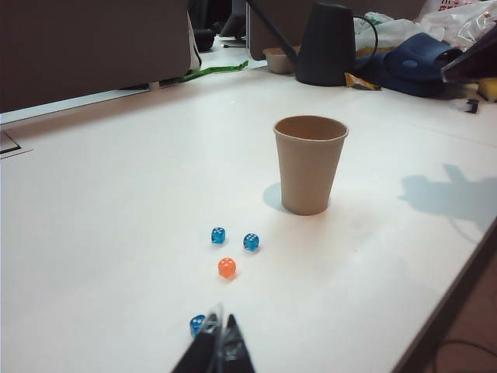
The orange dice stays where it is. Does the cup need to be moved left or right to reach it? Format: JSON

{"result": "left"}

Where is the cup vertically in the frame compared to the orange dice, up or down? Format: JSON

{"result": "up"}

